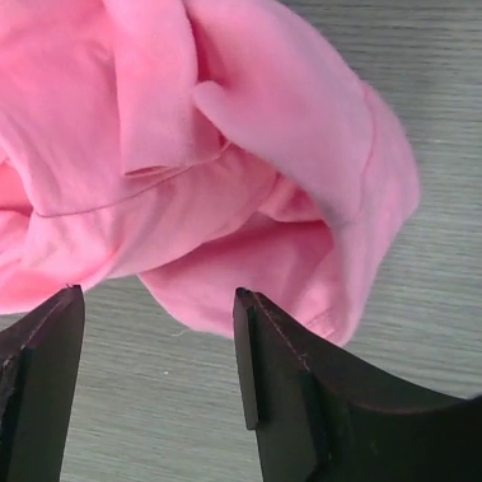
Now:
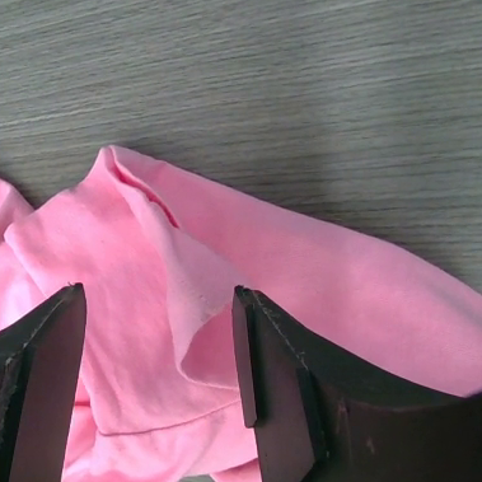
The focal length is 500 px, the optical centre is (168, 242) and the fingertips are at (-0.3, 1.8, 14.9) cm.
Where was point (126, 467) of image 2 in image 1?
[65, 255]
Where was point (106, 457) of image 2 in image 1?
[44, 241]
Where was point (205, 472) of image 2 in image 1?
[139, 269]
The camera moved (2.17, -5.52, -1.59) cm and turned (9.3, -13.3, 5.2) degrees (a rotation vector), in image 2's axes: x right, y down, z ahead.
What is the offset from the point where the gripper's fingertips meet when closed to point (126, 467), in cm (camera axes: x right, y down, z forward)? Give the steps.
Same point in image 1: (65, 255)
Lens distortion: small
Corrected for the turn = (65, 255) rotated by (-9.3, 13.3, -5.2) degrees = (187, 341)
Parallax in y = 341 - 467 = -126 px
Pixels from centre = 341 - 242 = 99 px
Depth = (focal length * move down - pixels from centre * move ahead) / parallax = (500 * (-5.52) - 99 * (-1.59)) / (-126) = (-2760 - (-157.41)) / (-126) = -2602.59 / (-126) = 20.7 cm
Right of the camera = (x - centre x) * depth / focal length = (126 - 168) * 20.7 / 500 = -1.7 cm
Down from the camera = (y - centre y) * depth / focal length = (467 - 242) * 20.7 / 500 = 9.3 cm
From the fingertips = (right, down, depth) - fingertips = (-1.7, 9.3, 20.7) - (-0.3, 1.8, 14.9) = (-1.4, 7.5, 5.8) cm
Between the fingers? no
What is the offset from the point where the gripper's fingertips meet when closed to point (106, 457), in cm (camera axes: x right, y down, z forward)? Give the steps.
Same point in image 1: (44, 241)
Lens distortion: small
Corrected for the turn = (44, 241) rotated by (-9.3, 13.3, -5.2) degrees = (166, 328)
Parallax in y = 328 - 457 = -129 px
Pixels from centre = 328 - 242 = 86 px
Depth = (focal length * move down - pixels from centre * move ahead) / parallax = (500 * (-5.52) - 86 * (-1.59)) / (-129) = (-2760 - (-136.74)) / (-129) = -2623.26 / (-129) = 20.3 cm
Right of the camera = (x - centre x) * depth / focal length = (106 - 168) * 20.3 / 500 = -2.5 cm
Down from the camera = (y - centre y) * depth / focal length = (457 - 242) * 20.3 / 500 = 8.7 cm
From the fingertips = (right, down, depth) - fingertips = (-2.5, 8.7, 20.3) - (-0.3, 1.8, 14.9) = (-2.2, 6.9, 5.4) cm
Between the fingers? no
